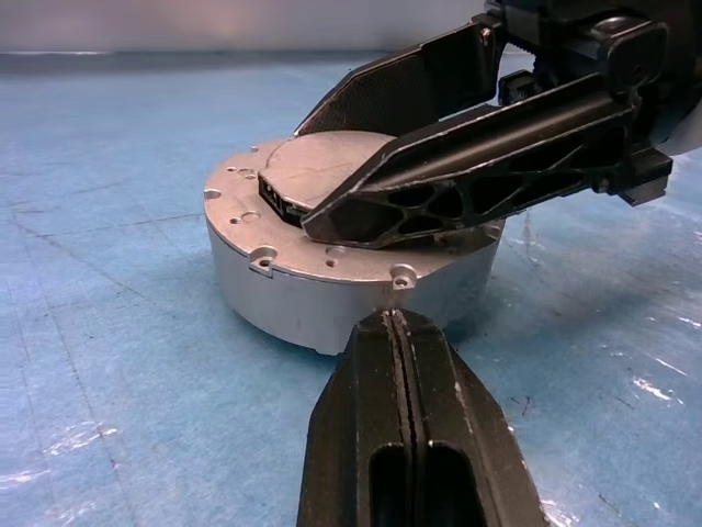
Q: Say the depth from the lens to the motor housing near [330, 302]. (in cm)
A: Roughly 10.7 cm from the viewpoint.
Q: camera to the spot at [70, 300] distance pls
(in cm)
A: Depth: 14.0 cm.
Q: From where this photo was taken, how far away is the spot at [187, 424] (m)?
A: About 0.108 m from the camera.
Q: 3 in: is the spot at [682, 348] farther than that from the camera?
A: Yep
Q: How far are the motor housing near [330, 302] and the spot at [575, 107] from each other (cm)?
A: Looks like 7.1 cm.
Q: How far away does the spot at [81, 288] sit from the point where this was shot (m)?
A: Its depth is about 0.145 m.
